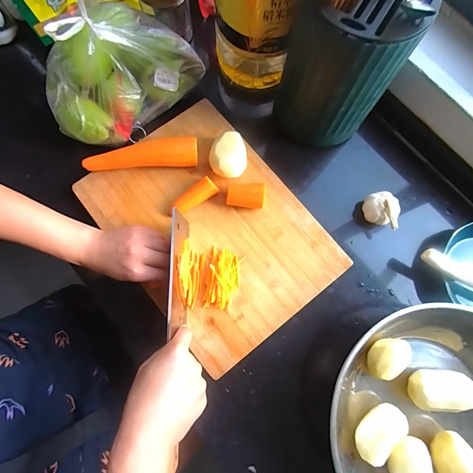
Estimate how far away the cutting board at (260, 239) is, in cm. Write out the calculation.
Endpoints: (145, 138), (285, 322)
Physical span ~ 35.9 cm
Apparent span = sqrt((285 - 145)**2 + (322 - 138)**2) = 231 px
Focal length ~ 280 px
Depth = focal length * physical span / apparent span = 280 * 35.9 / 231 = 43.5 cm
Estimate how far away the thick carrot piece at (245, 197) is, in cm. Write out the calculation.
Endpoints: (226, 195), (265, 195)
Physical span ~ 6.0 cm
Apparent span = 265 - 226 = 39 px
Depth = focal length * physical span / apparent span = 280 * 6.0 / 39 = 43.1 cm
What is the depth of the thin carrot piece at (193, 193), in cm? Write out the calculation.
Endpoints: (178, 211), (213, 182)
Physical span ~ 6.9 cm
Apparent span = sqrt((213 - 178)**2 + (211 - 182)**2) = 45 px
Depth = focal length * physical span / apparent span = 280 * 6.9 / 45 = 42.9 cm
